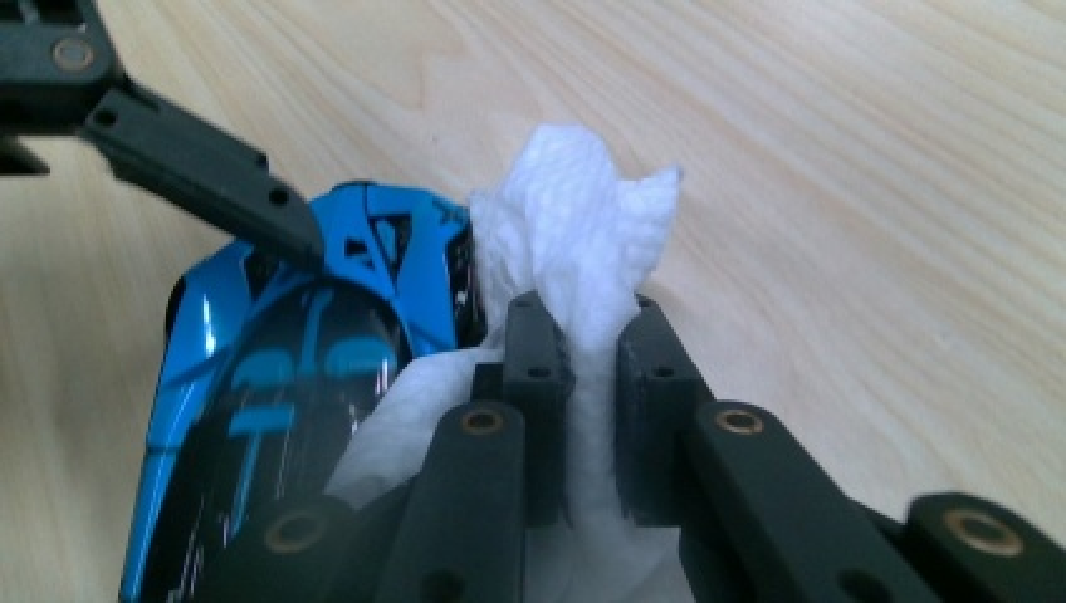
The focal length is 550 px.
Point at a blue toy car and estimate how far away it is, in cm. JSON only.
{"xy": [295, 342], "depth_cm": 10.2}
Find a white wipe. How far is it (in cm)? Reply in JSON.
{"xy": [571, 224], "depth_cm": 8.5}
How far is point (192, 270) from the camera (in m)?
0.115
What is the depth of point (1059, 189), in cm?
11.3
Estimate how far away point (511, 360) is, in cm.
7.2
